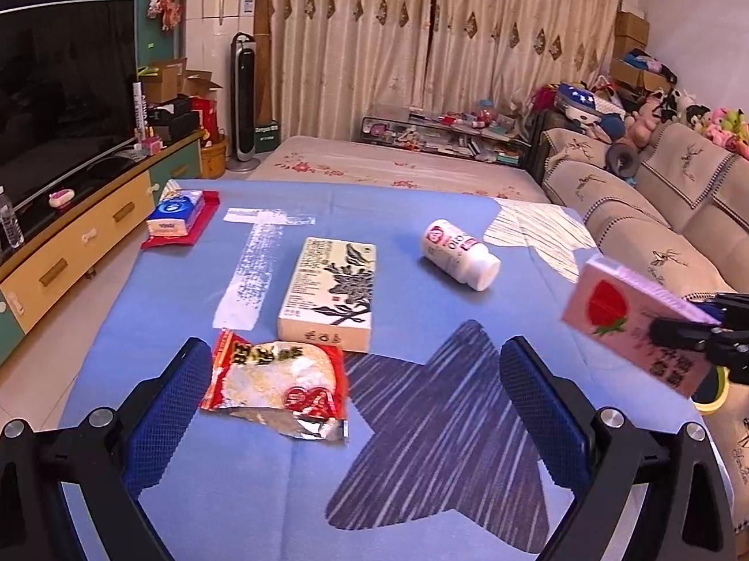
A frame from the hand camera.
> The pink label at (459, 254): how wide (m)? Tell me briefly.
My estimate is 0.046 metres.
> I need the length of the pink label at (459, 254). (Unit: m) Tell me briefly.
Best guess, 0.089 metres.
> Which is closer to where the photo was taken from, the pink label at (459, 254) or the blue tablecloth at (412, 528)? Tell me briefly.
It's the blue tablecloth.
> Kindly provide the distance between the blue tablecloth at (412, 528) and the snack wrapper at (276, 387). (Unit: m) Tell me briefly.
They're about 0.132 metres apart.
> Need depth of the snack wrapper at (276, 387) from the camera. (Unit: m) Tell me briefly.
Estimated at 0.227 metres.
